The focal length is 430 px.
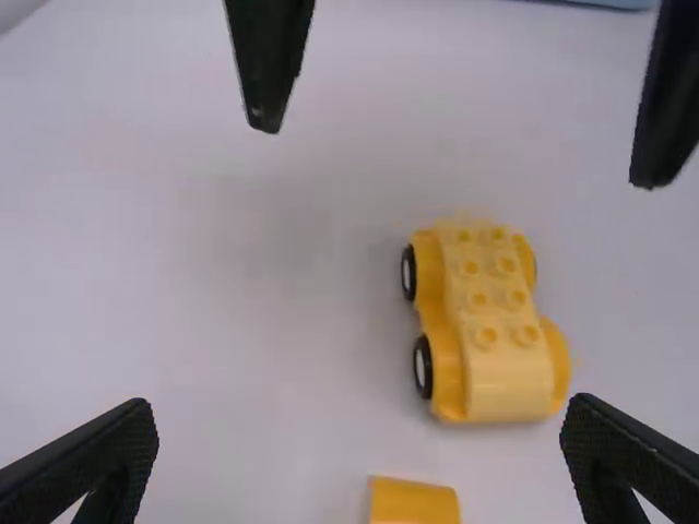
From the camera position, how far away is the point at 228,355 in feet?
0.65

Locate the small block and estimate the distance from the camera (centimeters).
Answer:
[413, 503], 14.9 centimeters

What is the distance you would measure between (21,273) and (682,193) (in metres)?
0.39

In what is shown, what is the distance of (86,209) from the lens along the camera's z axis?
0.813ft

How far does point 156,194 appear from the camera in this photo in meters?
0.26

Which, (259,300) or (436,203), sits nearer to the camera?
(259,300)

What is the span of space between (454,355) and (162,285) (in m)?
0.15

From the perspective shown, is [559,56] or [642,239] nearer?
[642,239]

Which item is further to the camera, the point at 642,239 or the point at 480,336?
the point at 642,239

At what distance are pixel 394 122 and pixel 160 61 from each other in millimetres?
197

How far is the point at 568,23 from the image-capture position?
15.25 inches

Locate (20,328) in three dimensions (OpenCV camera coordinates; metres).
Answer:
(-0.164, 0.030, 0.205)

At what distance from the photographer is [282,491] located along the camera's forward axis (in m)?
0.17

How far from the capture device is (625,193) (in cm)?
26.5

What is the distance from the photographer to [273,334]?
206 mm

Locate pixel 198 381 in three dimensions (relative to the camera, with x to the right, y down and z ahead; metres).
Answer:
(-0.073, 0.052, 0.192)

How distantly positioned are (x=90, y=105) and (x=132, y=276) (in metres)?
0.16

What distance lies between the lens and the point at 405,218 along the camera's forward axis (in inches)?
9.79
